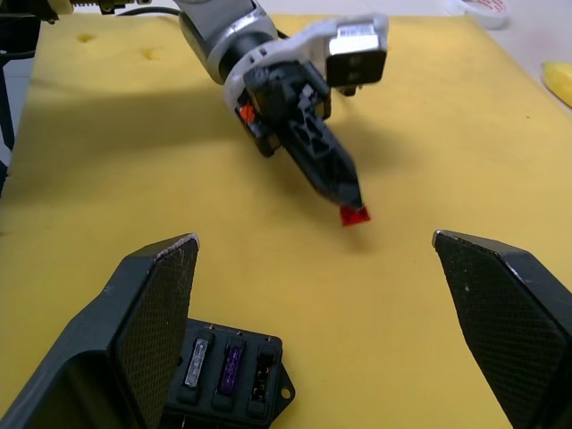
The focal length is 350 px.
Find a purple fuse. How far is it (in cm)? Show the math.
Location: (231, 368)
Opposite edges: (224, 393), (236, 346)
Apparent size = √((236 − 224)² + (393 − 346)²) = 49 px
True size ≈ 2.0 cm
Depth = focal length × true size ÷ apparent size = 350 × 2.0 ÷ 49 = 14.3 cm
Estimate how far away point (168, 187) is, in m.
0.235
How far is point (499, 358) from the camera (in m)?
0.074
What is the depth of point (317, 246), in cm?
22.8
